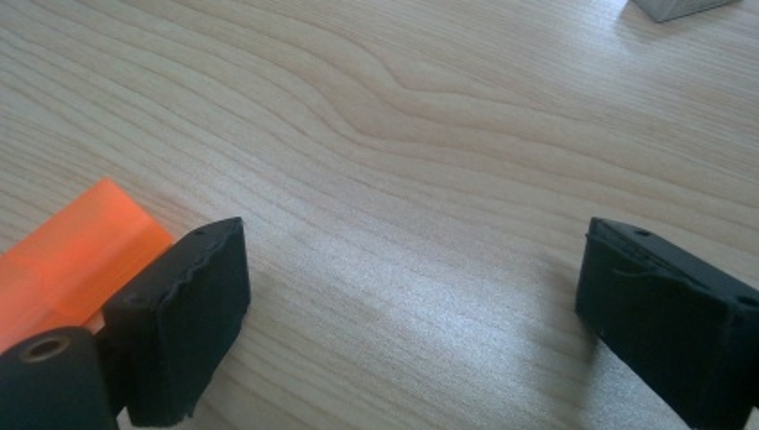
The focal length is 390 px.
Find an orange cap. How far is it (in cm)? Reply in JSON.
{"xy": [95, 244], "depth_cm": 9.1}
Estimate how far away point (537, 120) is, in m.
0.128
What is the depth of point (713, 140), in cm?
12.4
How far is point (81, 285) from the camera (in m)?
0.087
